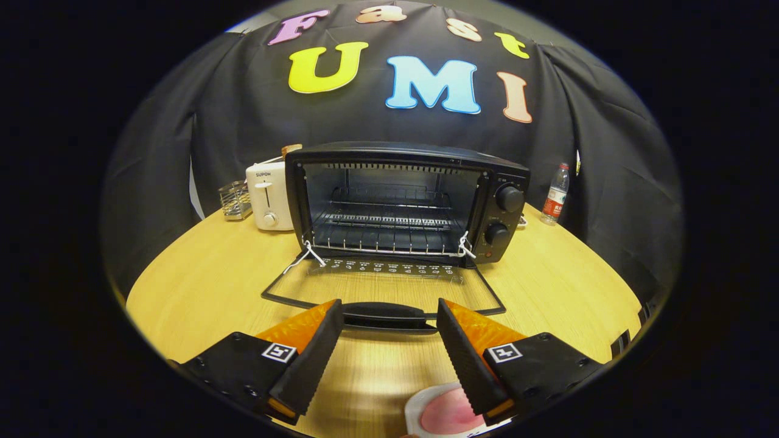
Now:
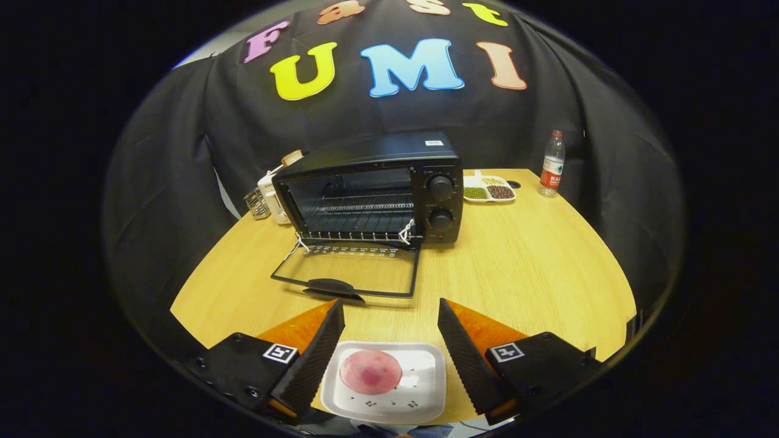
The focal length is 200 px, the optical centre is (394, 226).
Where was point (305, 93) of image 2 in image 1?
[317, 88]
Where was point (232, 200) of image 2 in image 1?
[198, 194]
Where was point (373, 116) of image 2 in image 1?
[383, 127]
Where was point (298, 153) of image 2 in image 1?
[299, 146]
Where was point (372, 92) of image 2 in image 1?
[389, 102]
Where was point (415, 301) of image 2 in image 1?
hidden
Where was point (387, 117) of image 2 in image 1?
[397, 130]
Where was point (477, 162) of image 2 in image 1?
hidden
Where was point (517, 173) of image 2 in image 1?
hidden
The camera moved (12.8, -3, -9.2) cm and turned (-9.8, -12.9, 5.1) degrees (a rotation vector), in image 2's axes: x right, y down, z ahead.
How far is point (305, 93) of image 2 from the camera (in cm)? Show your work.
Same point in image 1: (317, 88)
Lens distortion: too large to triangulate
Estimated depth ≈ 53.6 cm
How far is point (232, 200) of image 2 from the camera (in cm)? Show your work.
Same point in image 1: (198, 194)
Lens distortion: too large to triangulate
Estimated depth ≈ 80.2 cm
